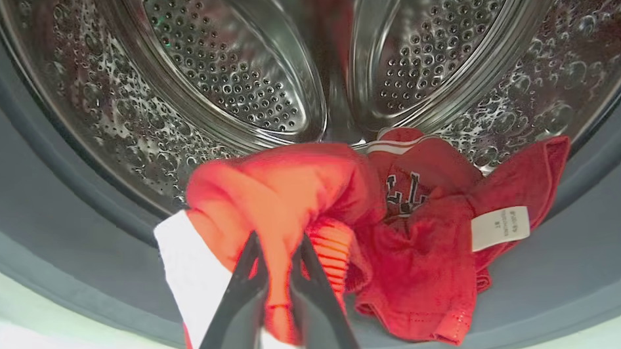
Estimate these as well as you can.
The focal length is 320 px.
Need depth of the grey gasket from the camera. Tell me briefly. Approximately 129 millimetres.
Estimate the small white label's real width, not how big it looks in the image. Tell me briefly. Best guess: 19 millimetres.
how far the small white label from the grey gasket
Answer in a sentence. My estimate is 51 millimetres.
